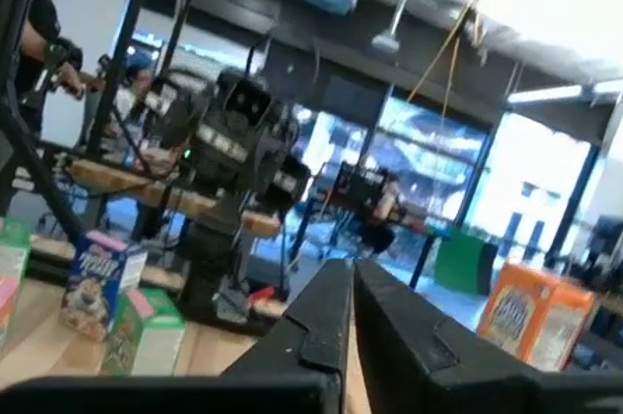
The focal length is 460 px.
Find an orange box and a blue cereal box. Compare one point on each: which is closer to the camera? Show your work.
Orange box: pixel (538, 308), depth ≈ 37.9 cm
Blue cereal box: pixel (109, 262), depth ≈ 55.1 cm
Depths: 37.9 < 55.1
Closer to the camera: orange box
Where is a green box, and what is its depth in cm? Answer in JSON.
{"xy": [146, 333], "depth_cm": 39.5}
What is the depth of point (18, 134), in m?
0.648
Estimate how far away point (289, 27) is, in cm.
410.8
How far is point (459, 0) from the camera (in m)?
3.688
